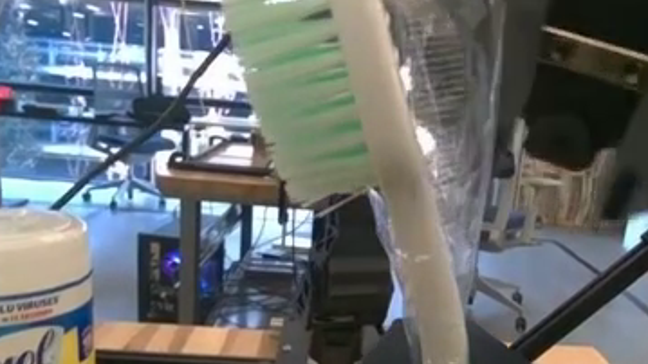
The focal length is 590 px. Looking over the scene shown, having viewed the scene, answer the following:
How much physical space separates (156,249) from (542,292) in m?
2.118

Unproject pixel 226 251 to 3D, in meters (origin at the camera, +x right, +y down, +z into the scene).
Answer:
(-0.469, 0.344, 2.897)

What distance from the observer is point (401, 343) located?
9.0 cm

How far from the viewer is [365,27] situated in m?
0.069

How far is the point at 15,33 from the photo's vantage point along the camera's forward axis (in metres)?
4.414

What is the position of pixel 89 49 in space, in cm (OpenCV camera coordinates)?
(-163.8, -92.3, 437.7)

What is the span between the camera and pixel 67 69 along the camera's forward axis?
4.387 m

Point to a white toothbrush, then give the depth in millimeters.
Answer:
[407, 263], 73 millimeters

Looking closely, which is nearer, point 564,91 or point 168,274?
point 564,91

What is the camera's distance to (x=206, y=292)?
232.6 cm

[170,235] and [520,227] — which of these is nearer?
[170,235]

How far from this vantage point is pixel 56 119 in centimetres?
418.3

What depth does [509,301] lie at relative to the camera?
3.067 metres

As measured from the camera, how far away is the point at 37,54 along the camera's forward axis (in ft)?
14.473

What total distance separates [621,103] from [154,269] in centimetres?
248.5

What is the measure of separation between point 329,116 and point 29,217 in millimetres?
393

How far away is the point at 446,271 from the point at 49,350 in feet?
1.239

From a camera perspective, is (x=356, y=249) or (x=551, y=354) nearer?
(x=356, y=249)
